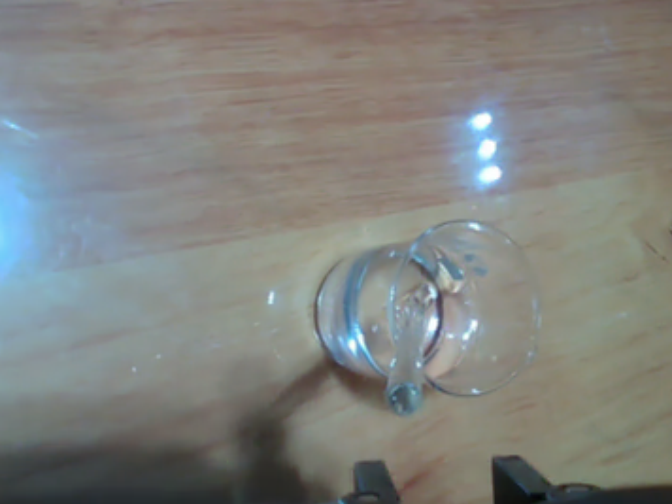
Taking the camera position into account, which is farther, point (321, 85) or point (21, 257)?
point (321, 85)

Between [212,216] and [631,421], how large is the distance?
264mm

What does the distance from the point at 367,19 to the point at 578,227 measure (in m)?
0.16

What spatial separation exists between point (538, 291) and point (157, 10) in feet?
0.80

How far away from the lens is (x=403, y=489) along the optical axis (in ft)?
1.41

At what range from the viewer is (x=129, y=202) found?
388 millimetres

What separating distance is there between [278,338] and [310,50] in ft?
0.47

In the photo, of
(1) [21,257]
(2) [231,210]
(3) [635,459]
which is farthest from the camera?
(3) [635,459]

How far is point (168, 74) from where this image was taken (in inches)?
15.77

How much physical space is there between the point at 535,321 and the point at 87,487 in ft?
0.80

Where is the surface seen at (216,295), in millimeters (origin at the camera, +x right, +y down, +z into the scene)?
(-57, 21, 400)

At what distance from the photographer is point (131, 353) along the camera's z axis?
383 mm

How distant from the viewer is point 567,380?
47.1 cm

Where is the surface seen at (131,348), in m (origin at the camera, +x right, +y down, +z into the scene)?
(-0.093, 0.044, 0.383)

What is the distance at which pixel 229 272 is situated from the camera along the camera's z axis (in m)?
0.40

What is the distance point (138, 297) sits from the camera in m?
0.39

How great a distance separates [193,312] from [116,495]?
0.09m

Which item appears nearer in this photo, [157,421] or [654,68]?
[157,421]

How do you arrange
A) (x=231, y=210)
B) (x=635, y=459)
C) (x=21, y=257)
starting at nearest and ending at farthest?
(x=21, y=257) → (x=231, y=210) → (x=635, y=459)

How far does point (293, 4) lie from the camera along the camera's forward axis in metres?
0.43

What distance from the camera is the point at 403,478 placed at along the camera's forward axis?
430 millimetres

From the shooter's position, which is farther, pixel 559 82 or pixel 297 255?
pixel 559 82

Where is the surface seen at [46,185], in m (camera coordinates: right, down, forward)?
(-0.129, -0.029, 0.375)
